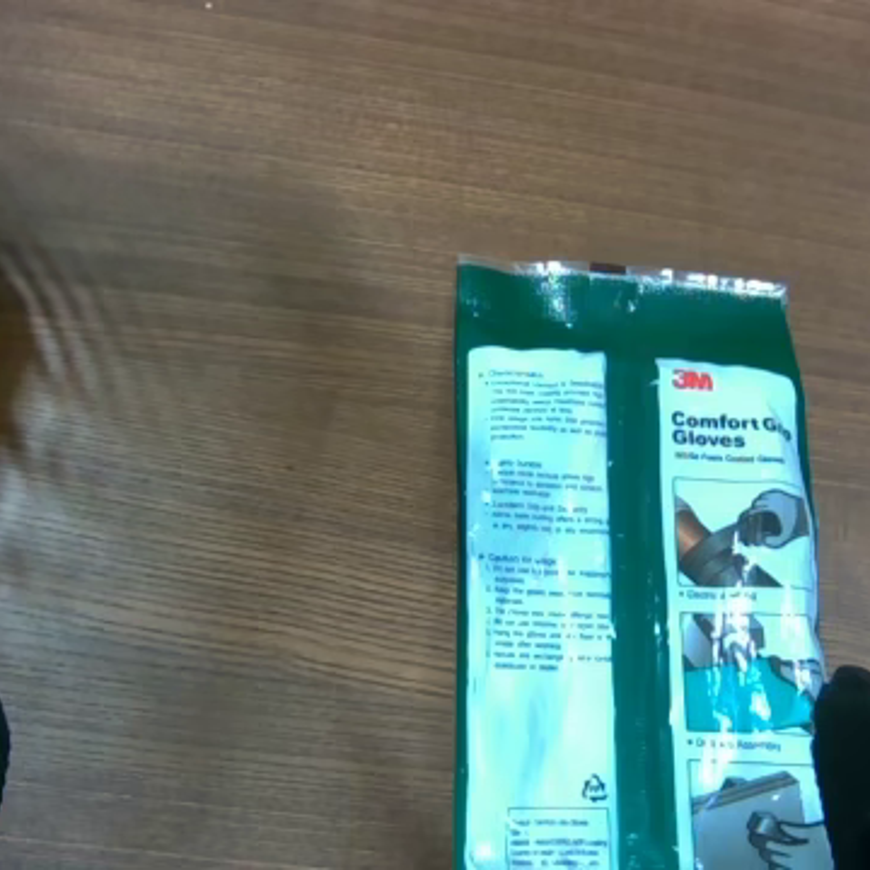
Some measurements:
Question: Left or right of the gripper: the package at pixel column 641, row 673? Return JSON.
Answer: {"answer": "right"}

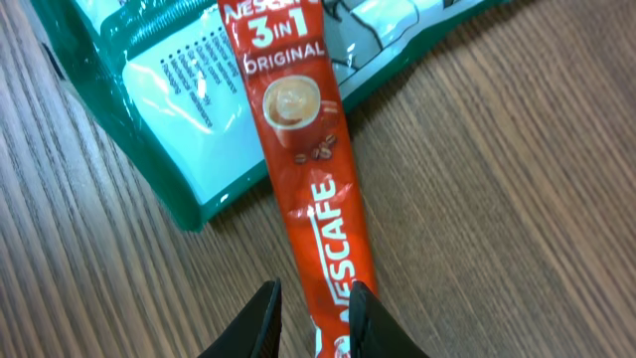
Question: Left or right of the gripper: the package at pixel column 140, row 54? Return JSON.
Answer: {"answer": "left"}

